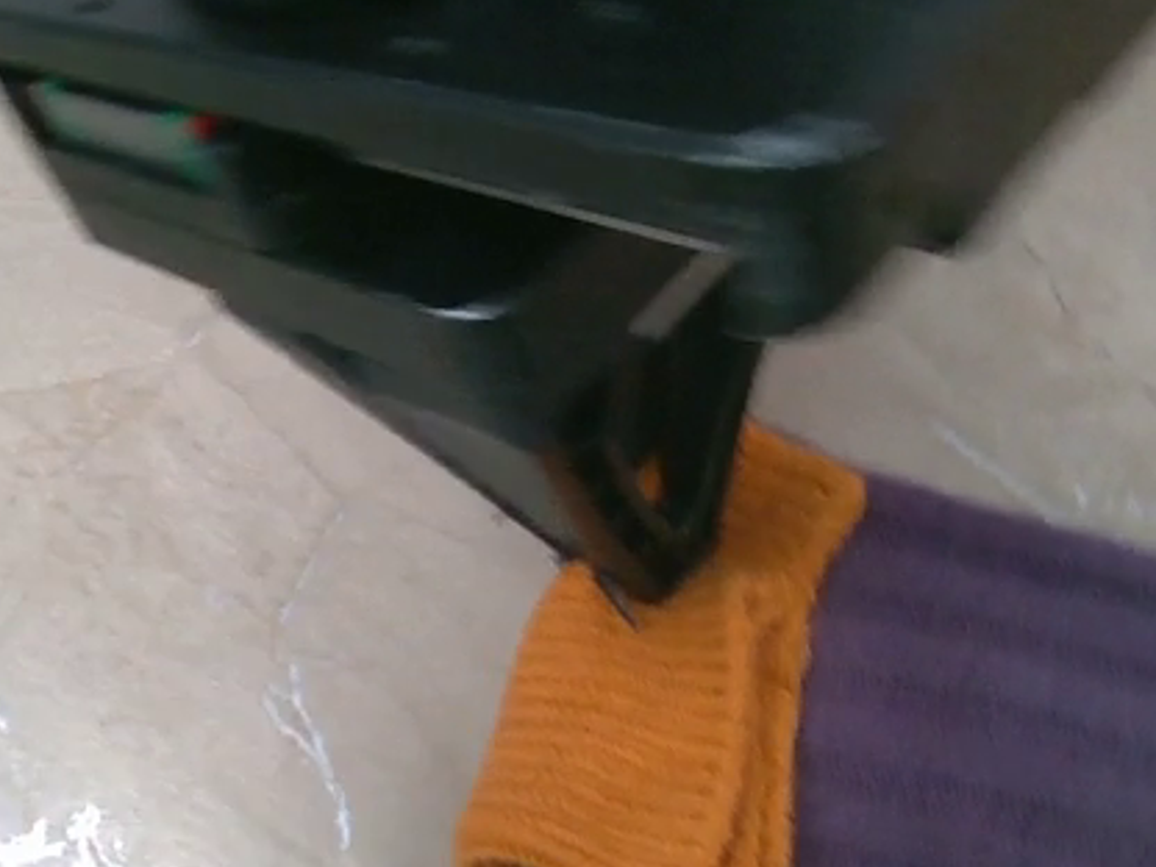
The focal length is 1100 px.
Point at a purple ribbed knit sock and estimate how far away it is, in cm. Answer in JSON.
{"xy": [1054, 735], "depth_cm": 15.3}
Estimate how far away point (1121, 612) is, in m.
0.159
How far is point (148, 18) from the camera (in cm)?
9.0
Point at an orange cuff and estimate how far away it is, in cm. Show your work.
Location: (629, 818)
Endpoints: (517, 657), (793, 752)
Size in the image = sqrt((793 - 517)^2 + (752 - 657)^2) = 292 px
Actual size ≈ 3.9 cm
Depth = focal length * actual size / size in the image = 1100 * 3.9 / 292 = 14.7 cm
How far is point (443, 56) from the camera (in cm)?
7.0
